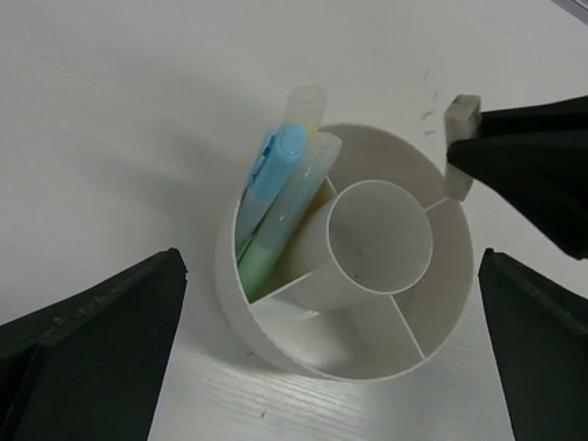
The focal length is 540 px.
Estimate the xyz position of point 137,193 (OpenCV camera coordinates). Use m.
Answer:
(-0.102, -0.018, 0.365)

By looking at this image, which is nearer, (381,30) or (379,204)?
(379,204)

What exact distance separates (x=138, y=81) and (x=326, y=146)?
0.560 ft

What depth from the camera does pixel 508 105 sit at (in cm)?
48.4

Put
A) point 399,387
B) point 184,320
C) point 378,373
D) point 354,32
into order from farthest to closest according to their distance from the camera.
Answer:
point 354,32 → point 399,387 → point 184,320 → point 378,373

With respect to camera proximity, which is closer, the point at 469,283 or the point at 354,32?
the point at 469,283

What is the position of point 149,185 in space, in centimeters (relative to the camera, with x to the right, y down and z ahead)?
(-9.5, -2.4, 36.8)

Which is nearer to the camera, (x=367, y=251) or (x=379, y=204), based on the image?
(x=379, y=204)

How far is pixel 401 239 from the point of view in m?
0.311

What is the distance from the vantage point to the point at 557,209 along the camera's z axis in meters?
0.241

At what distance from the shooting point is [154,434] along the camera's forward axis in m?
0.333

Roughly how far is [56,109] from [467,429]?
0.364 meters

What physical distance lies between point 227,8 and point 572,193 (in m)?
0.303

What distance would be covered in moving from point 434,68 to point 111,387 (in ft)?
1.405

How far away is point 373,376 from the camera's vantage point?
287 millimetres

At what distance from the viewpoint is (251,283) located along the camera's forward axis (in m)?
0.317

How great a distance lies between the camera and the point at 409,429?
37.9cm

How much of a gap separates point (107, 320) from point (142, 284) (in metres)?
0.018

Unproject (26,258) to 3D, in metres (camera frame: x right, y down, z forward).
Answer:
(-0.158, 0.022, 0.336)

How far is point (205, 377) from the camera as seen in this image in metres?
0.349

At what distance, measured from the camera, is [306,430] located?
35.8cm

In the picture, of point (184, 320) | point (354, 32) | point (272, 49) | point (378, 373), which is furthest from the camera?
point (354, 32)
